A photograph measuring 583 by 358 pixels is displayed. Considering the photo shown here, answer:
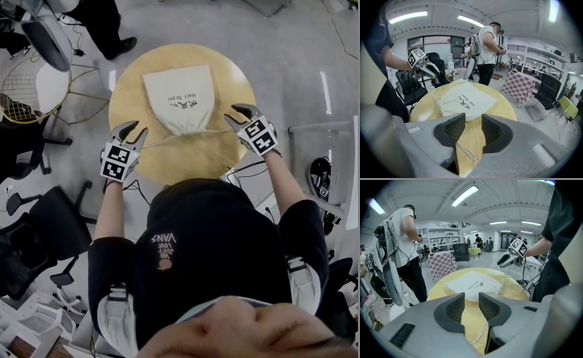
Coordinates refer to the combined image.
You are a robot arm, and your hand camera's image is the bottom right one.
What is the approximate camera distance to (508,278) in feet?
1.266

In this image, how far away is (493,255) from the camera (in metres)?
4.270

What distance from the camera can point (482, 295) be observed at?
9.7cm

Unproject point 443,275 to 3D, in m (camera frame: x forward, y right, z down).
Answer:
(1.500, -0.881, 0.229)

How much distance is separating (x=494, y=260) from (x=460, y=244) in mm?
2478

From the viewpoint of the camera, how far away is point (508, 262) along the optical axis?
0.270m

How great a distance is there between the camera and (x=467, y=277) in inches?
15.46

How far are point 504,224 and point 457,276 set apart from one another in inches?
261.05

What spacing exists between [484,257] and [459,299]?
3899mm

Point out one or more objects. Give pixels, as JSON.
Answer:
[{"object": "cord", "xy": [478, 337]}]

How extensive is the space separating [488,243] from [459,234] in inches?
133.74

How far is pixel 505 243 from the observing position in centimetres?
547.5

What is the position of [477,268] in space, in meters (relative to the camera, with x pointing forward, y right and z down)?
(0.546, 0.058, 0.008)

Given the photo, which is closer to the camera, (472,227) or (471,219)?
(471,219)

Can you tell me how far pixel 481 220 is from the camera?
357.9 cm

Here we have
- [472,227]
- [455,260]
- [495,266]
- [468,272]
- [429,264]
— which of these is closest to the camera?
[468,272]

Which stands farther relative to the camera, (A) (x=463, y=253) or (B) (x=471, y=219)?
(B) (x=471, y=219)

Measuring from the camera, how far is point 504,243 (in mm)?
5571
